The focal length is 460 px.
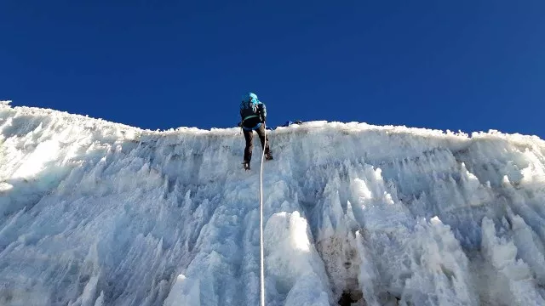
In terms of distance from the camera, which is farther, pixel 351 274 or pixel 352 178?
pixel 352 178

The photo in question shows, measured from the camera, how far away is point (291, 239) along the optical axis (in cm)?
1068

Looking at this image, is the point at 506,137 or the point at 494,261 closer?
the point at 494,261

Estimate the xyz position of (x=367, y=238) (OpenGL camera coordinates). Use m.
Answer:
(2.24, -2.02, -10.81)

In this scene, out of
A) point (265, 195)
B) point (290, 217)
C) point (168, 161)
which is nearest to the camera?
point (290, 217)

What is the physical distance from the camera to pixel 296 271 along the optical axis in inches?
398

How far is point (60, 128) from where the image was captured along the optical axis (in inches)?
698

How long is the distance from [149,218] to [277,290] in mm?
4980

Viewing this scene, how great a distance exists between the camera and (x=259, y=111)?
48.9 ft

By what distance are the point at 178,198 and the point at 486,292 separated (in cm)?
882

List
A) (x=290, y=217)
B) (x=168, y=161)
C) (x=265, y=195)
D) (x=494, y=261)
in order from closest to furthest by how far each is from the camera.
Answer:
(x=494, y=261), (x=290, y=217), (x=265, y=195), (x=168, y=161)

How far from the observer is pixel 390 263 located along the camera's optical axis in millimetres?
10141

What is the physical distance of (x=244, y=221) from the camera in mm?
12656

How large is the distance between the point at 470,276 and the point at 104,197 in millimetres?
10478

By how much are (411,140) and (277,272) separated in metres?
6.53

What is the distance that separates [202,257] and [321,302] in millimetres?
3231

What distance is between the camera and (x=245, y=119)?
48.8 ft

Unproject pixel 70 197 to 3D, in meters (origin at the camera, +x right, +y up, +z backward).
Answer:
(-6.32, -1.40, -14.30)

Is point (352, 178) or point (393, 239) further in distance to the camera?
point (352, 178)

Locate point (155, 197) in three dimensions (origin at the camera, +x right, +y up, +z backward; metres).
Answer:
(-3.55, -1.36, -13.88)

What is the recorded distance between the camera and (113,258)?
1190cm

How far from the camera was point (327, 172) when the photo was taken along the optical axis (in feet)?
45.9

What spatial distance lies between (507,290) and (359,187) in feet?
14.5
